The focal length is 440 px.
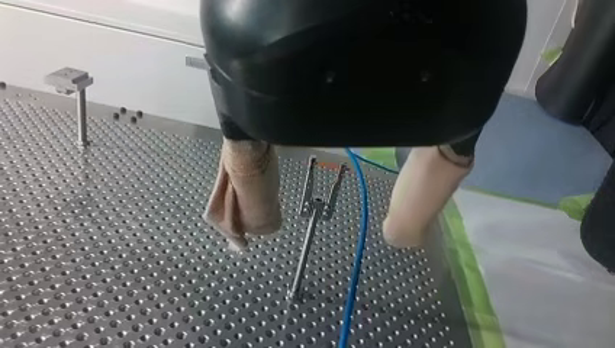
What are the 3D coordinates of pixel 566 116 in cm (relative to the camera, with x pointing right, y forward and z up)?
(69.6, 121.4, 19.5)

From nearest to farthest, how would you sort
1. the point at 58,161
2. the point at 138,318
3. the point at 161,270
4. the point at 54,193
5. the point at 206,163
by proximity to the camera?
the point at 138,318, the point at 161,270, the point at 54,193, the point at 58,161, the point at 206,163

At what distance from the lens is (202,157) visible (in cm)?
70.2

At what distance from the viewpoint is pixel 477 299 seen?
54.9cm

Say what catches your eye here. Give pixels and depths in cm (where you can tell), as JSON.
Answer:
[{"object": "cable", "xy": [361, 239]}, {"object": "square-topped post", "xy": [79, 102], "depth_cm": 62.6}]

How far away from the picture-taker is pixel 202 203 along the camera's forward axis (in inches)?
23.32

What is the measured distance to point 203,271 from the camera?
0.48 meters

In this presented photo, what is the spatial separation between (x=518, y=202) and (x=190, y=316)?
661 millimetres

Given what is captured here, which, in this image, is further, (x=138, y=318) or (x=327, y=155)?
(x=327, y=155)

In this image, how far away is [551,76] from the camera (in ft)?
4.13

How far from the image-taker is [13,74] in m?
1.16

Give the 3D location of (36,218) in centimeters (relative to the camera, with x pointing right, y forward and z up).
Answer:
(-31.1, 50.0, -3.5)

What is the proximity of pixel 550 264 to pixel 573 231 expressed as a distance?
0.527 ft

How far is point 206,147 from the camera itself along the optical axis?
73.4 cm

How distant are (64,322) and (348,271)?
302 millimetres

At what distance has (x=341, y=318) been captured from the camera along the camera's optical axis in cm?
46.8

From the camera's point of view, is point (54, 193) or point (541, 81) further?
point (541, 81)

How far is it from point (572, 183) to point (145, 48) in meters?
1.07
